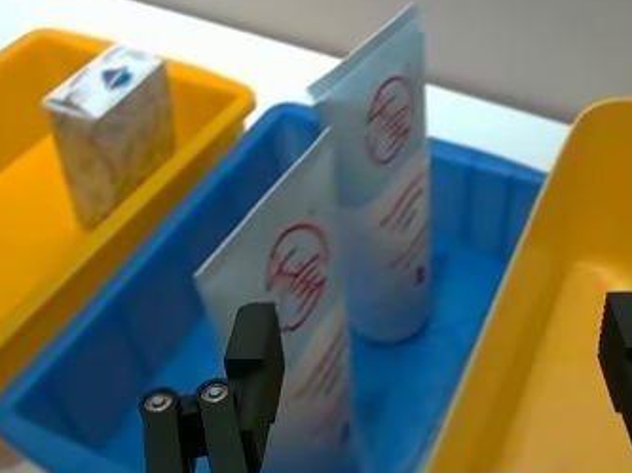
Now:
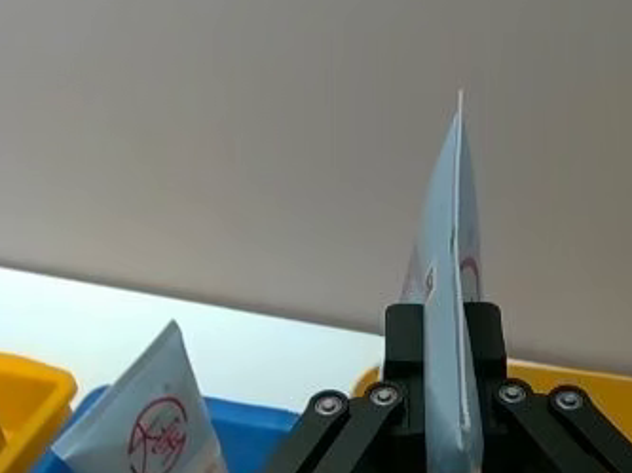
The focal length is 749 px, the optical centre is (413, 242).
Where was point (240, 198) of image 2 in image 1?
out of view
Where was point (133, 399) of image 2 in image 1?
[382, 61]
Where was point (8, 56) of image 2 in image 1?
out of view
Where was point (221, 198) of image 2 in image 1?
out of view
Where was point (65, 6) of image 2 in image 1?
out of view
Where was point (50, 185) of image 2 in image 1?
out of view
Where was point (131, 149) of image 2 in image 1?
out of view
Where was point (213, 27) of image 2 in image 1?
out of view
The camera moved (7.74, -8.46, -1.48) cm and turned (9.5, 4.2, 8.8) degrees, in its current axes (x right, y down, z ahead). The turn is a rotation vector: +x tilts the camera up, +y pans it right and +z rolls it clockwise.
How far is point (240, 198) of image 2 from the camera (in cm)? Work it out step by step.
Match in image 1: out of view, so can't triangulate
Depth ≈ 55.9 cm
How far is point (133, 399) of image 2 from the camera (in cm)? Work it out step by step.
Match in image 1: (382, 61)
Lens distortion: small
With the camera's turn undone = (382, 61) rotated by (-9.5, -4.2, -8.8) degrees = (311, 198)
Parallax in y = 198 − 399 = -201 px
Pixels from centre = 198 − 242 = -44 px
Depth = (focal length × move down − pixels from centre × move ahead) / parallax = (749 × (-8.46) − (-44) × (-1.48)) / (-201) = (-6336.54 − 65.12) / (-201) = -6401.66 / (-201) = 31.8 cm
